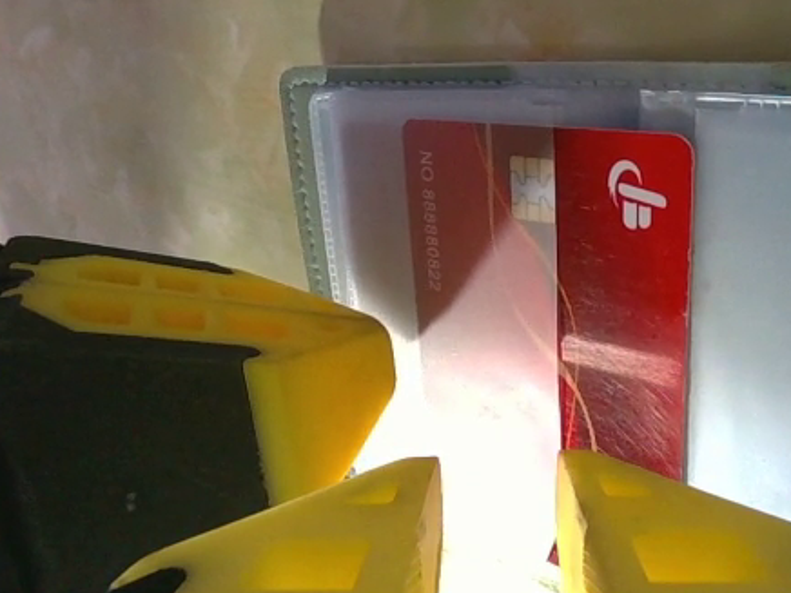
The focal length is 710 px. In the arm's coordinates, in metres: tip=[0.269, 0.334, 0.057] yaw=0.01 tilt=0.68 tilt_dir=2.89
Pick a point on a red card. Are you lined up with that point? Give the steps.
Red card: at (626, 301)
Where the gripper would land if it went straight down: (617, 386)
Offset right in the image ≈ 0.001 m
Offset up in the image ≈ 0.015 m
Image right, in the arm's axes = (cos(yaw), sin(yaw)) = (cos(0.01), sin(0.01)) = (1.000, 0.010)
Image up, in the arm's axes = (-sin(yaw), cos(yaw)) = (-0.010, 1.000)
Move = offset right × image right + offset up × image up = 0.001 × (1.000, 0.010) + 0.015 × (-0.010, 1.000) = (0.001, 0.015) m
Goal = tip + move = (0.269, 0.334) + (0.001, 0.015) = (0.270, 0.349) m
Length of the move = √(0.001² + 0.015²) = 0.015 m
Lined up (within 0.02 m)? 0.015 < 0.02, so yes
